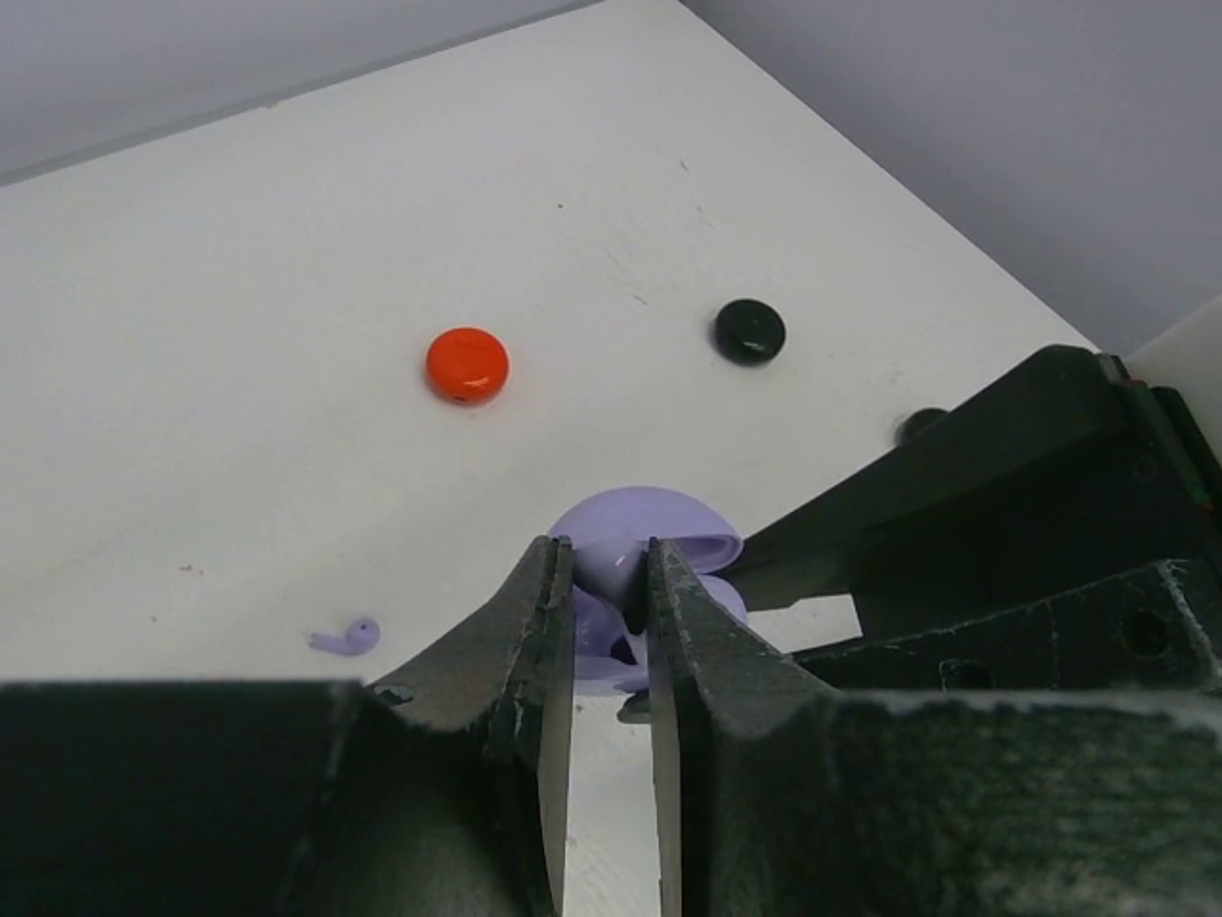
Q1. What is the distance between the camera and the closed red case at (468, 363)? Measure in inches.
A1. 17.4 in.

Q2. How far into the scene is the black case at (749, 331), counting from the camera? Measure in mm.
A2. 499 mm.

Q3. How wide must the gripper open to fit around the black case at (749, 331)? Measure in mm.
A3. 49 mm.

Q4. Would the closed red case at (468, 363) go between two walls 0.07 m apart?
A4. Yes.

